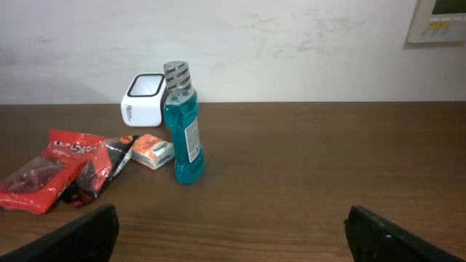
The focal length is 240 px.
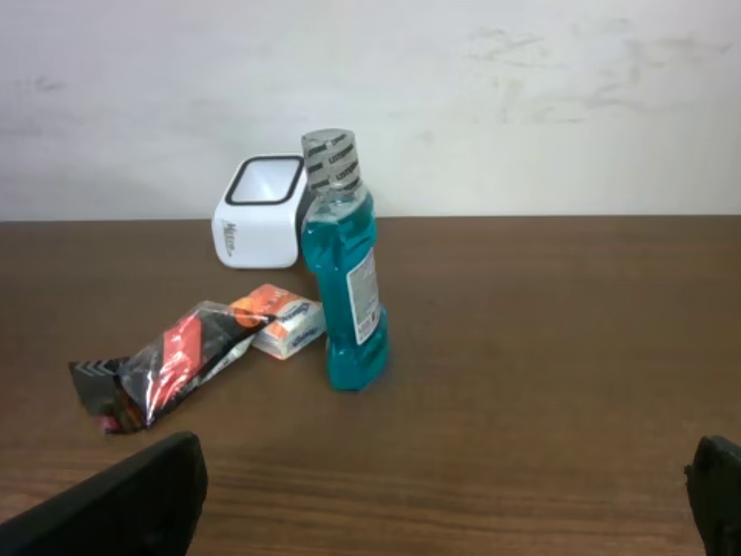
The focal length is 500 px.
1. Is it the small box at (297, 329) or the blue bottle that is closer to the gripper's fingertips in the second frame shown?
the blue bottle
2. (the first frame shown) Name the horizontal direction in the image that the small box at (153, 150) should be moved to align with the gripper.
right
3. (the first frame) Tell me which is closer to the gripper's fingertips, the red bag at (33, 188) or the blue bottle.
the blue bottle
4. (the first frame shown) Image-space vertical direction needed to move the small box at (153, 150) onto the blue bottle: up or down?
up
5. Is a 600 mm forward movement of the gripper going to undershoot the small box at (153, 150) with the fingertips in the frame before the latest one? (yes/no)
no
